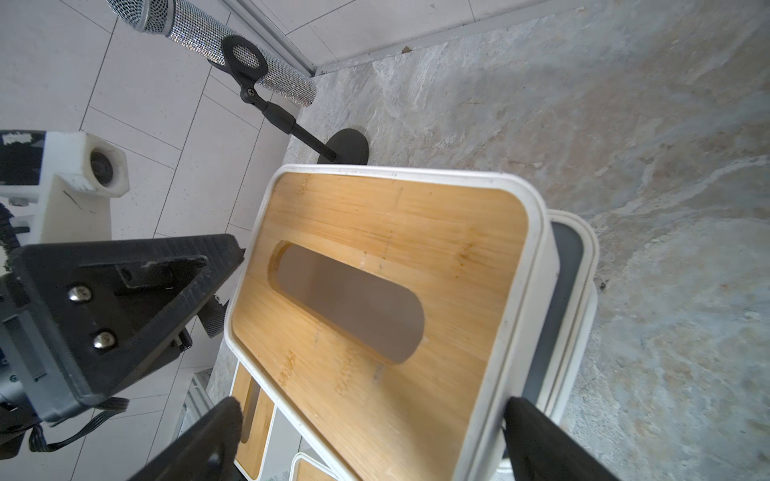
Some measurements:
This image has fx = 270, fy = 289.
Operator: is it lined up with the bamboo-topped tissue box at pixel (375, 217) within 2.7cm or not
A) No
B) Yes
Robot: A) No
Operator: What's the remaining forward stroke to the stand at pixel (233, 41)?
A) 55cm
B) 94cm
C) 19cm
D) 32cm
Robot: D) 32cm
Operator: How much lateral travel brings the tool tip in line with the stand at pixel (233, 41)?
A) 16cm right
B) 16cm left
Robot: B) 16cm left
Operator: Estimate the camera's range to the bamboo-topped tissue box at pixel (375, 217).
A) 6cm
B) 13cm
Robot: B) 13cm
